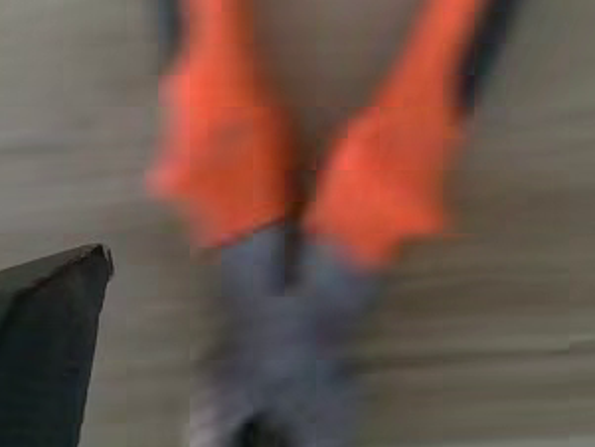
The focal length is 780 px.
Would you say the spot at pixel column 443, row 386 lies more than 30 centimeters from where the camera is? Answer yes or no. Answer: no
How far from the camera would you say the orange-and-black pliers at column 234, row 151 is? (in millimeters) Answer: The camera is 111 millimeters from the orange-and-black pliers at column 234, row 151.
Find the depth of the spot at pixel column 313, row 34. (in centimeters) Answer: The depth is 11.6 centimeters.
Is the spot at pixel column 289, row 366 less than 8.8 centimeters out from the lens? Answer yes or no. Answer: no
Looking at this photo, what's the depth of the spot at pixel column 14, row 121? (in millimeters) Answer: Its depth is about 128 millimeters.
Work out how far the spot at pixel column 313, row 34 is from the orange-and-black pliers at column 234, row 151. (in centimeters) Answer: Roughly 2.2 centimeters.
